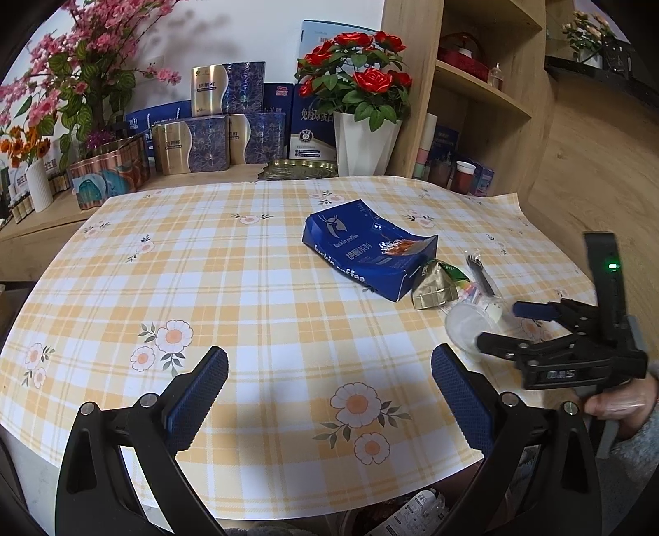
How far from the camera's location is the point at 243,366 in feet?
0.625

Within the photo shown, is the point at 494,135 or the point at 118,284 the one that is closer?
the point at 118,284

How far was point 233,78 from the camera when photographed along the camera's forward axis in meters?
0.506

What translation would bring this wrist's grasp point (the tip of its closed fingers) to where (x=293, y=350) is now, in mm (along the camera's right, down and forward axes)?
(-29, 31, 79)

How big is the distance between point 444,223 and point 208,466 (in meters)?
0.515

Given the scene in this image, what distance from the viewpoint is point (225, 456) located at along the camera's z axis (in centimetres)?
13.1

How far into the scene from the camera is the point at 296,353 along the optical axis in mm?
209

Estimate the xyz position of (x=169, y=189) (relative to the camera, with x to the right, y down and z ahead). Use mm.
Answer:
(-343, -185, 453)

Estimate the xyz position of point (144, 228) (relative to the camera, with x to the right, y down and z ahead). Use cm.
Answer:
(-29.7, -7.4, 32.9)

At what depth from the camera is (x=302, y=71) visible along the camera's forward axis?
0.527 meters

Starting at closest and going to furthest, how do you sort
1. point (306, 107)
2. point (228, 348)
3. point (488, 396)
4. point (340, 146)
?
point (488, 396) → point (228, 348) → point (340, 146) → point (306, 107)

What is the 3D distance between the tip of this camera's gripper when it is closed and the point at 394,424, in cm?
10.1

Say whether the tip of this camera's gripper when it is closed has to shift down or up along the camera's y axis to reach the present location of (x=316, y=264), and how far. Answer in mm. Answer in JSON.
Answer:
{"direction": "up", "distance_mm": 47}

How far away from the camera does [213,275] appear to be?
0.269 m

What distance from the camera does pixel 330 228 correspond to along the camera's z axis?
31.6cm

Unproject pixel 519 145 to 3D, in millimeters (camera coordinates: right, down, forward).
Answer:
(632, -422, 574)

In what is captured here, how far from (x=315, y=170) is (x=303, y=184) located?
0.218 meters

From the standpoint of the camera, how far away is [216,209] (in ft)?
1.286

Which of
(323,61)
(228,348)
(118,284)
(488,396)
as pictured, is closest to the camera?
(488,396)

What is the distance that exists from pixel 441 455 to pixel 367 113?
55.5 cm

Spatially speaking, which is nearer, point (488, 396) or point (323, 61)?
point (488, 396)

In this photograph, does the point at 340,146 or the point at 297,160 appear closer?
the point at 340,146

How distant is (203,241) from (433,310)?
0.306 metres

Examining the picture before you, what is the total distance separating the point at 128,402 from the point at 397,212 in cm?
48.8

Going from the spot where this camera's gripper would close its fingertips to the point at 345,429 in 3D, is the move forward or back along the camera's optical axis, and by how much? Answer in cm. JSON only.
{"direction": "forward", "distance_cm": 3.0}

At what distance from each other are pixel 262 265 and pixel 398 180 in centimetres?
45.5

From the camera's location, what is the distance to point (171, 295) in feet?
0.775
